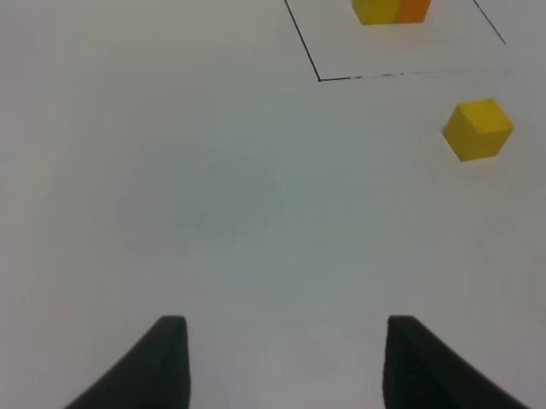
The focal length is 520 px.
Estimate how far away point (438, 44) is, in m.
0.586
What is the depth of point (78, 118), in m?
0.491
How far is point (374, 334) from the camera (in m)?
0.376
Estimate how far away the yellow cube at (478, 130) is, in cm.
47.8
